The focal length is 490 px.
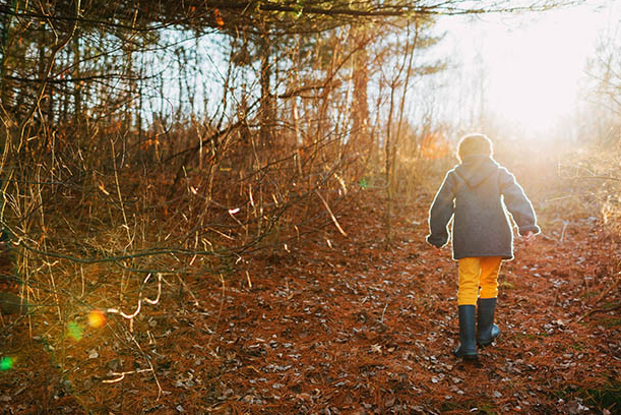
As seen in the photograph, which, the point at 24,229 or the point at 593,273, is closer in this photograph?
the point at 24,229

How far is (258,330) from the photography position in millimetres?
4555

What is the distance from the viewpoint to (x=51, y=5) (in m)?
4.31

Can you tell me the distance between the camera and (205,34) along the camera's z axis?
5.03m

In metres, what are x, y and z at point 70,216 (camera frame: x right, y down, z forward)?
(-2.44, 0.09, 5.01)

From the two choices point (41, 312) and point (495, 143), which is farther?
point (495, 143)

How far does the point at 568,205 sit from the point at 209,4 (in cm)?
819

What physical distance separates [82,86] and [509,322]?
4.53 m

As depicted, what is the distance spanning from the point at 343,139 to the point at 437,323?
3.46m

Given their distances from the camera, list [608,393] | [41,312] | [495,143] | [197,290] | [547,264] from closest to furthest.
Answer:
1. [608,393]
2. [41,312]
3. [197,290]
4. [547,264]
5. [495,143]

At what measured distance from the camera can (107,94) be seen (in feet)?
15.1

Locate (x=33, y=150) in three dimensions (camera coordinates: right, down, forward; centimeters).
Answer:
(-198, -41, 352)

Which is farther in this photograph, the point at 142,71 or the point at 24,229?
the point at 142,71

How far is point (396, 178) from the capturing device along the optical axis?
10291 mm

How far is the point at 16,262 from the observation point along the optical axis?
11.8ft

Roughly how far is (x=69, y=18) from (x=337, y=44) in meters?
4.94

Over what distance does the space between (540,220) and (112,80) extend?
7.62m

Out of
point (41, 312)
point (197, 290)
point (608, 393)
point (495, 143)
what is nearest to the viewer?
point (608, 393)

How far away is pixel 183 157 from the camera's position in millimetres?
6971

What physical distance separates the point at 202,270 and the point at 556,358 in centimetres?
353

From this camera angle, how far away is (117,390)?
11.4 feet

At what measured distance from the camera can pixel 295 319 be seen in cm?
480

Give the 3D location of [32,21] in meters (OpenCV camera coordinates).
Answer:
(-2.18, -1.45, 3.87)
